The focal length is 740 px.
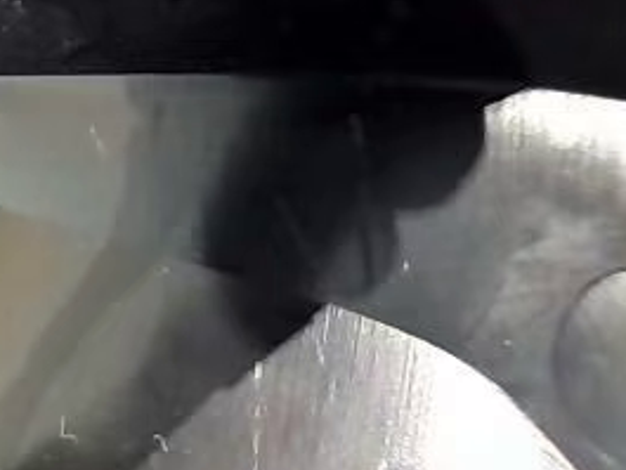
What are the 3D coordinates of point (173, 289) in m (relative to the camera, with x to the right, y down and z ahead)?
(-0.018, 0.007, 0.097)

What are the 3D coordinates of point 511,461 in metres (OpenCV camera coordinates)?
(0.018, 0.022, 0.082)

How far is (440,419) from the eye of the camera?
0.273 ft

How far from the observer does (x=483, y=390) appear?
0.270 ft

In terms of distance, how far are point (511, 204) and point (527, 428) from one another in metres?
0.02

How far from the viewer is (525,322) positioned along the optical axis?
8.2 cm

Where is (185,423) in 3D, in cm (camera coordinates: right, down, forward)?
(-1.6, 2.3, 9.3)

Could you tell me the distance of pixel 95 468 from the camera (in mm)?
96

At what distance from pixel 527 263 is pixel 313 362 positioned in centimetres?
2.5

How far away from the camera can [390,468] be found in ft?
0.27

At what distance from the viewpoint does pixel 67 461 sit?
0.10 meters

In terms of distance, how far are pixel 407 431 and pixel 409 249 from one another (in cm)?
1.9

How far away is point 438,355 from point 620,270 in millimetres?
19

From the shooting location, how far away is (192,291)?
96mm

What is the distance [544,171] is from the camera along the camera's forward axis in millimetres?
84

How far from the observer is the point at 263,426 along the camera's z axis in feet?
0.29
